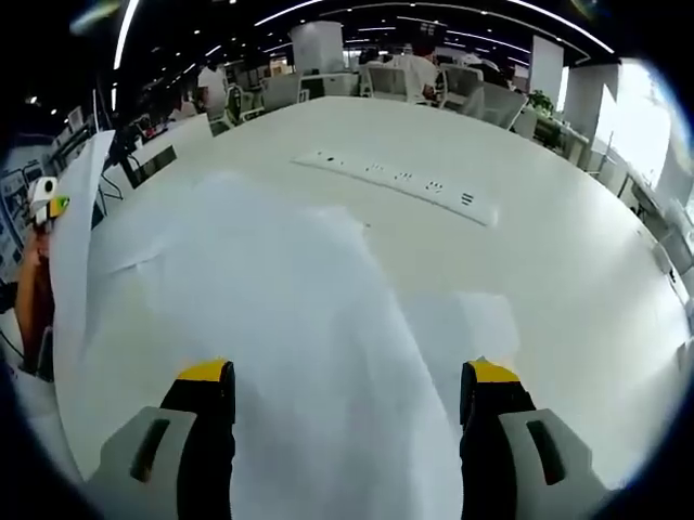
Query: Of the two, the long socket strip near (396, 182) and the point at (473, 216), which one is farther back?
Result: The long socket strip near (396, 182) is the more distant one.
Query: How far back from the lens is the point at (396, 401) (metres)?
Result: Maybe 0.114m.
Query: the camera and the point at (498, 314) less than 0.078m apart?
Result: No
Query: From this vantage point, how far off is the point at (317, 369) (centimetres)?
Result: Approximately 13.0cm.
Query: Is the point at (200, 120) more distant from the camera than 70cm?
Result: Yes
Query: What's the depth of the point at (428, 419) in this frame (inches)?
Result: The depth is 4.1in.
